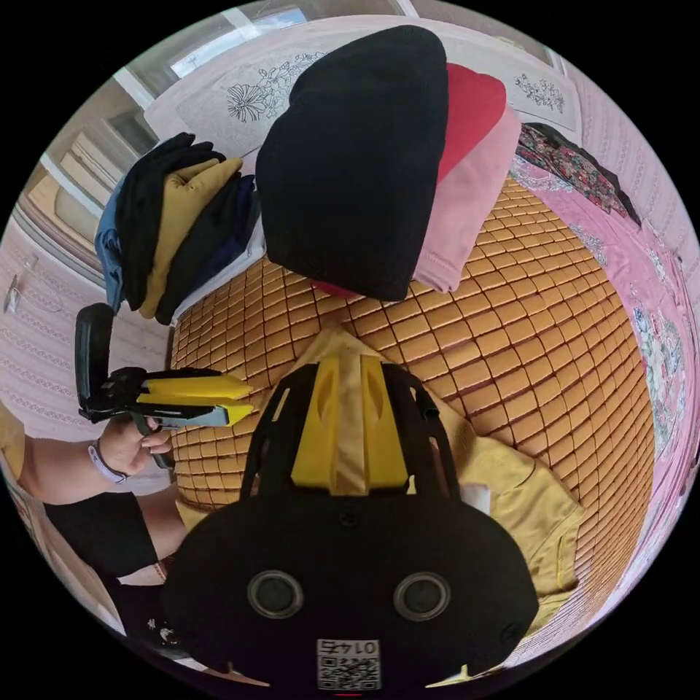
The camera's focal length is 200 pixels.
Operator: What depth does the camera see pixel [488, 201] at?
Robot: 15.9 centimetres.
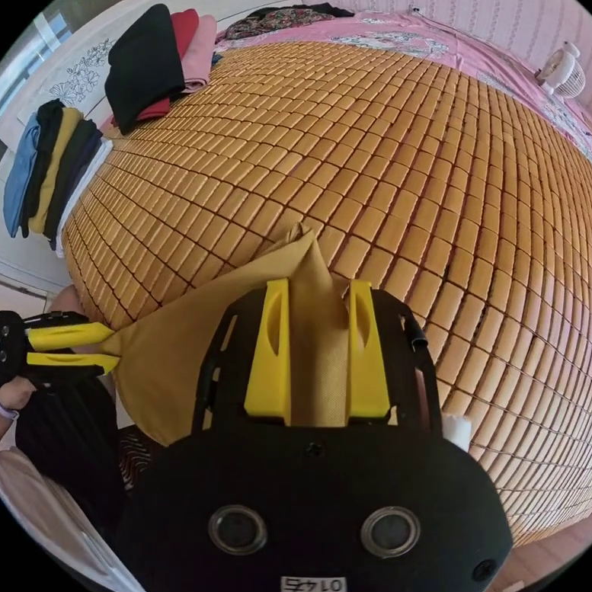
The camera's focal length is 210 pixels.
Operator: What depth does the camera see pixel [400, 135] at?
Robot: 19.6 centimetres.
